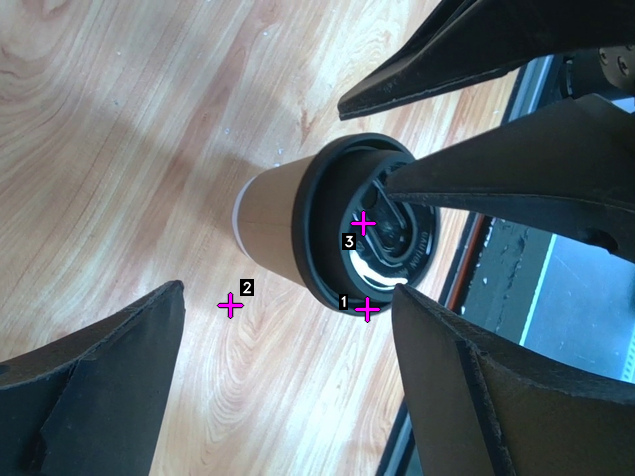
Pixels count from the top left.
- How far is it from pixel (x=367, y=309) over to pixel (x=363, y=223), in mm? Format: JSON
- {"result_mm": 43}
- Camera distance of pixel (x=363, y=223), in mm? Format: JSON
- {"result_mm": 187}
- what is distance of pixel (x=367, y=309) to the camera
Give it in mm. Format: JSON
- {"result_mm": 203}
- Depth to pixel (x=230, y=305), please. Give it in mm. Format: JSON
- {"result_mm": 269}
